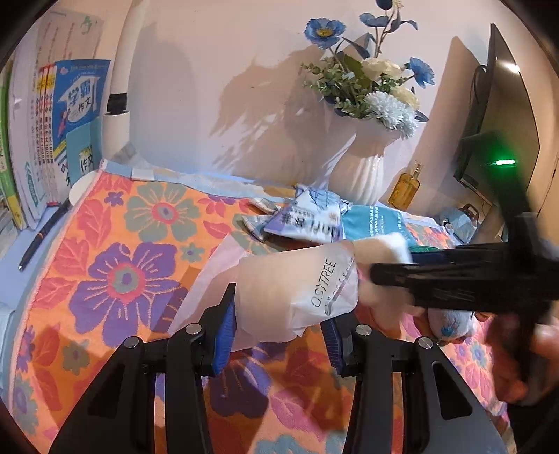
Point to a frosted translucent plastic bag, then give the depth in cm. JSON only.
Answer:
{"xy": [297, 293], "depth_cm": 8.4}

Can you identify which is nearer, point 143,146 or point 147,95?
point 147,95

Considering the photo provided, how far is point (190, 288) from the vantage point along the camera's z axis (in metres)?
0.155

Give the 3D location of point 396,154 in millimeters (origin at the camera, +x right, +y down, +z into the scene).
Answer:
(281, -185, 427)

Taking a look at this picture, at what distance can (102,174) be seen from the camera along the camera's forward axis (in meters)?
0.215

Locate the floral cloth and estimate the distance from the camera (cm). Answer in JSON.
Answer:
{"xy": [115, 251], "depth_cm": 16.7}

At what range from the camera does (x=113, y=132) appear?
8.66 inches

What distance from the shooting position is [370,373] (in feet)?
0.167

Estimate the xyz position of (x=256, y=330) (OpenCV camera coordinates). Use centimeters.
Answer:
(-0.9, 4.6, 9.4)

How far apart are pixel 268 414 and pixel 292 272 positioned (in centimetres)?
10.3

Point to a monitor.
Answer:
(496, 115)

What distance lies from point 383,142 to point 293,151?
0.551 feet

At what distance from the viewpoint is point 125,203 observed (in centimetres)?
20.9

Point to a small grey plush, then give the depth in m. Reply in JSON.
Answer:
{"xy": [451, 321], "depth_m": 0.163}

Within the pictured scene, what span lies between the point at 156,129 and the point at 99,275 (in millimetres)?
272

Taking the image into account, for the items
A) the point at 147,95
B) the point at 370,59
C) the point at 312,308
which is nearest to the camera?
the point at 312,308

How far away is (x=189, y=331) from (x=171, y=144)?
0.351 meters

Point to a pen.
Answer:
(42, 234)

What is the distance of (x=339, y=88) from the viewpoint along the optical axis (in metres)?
0.270

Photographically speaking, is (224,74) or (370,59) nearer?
(370,59)

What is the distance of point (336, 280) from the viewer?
0.095 m

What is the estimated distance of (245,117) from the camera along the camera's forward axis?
32.7 centimetres
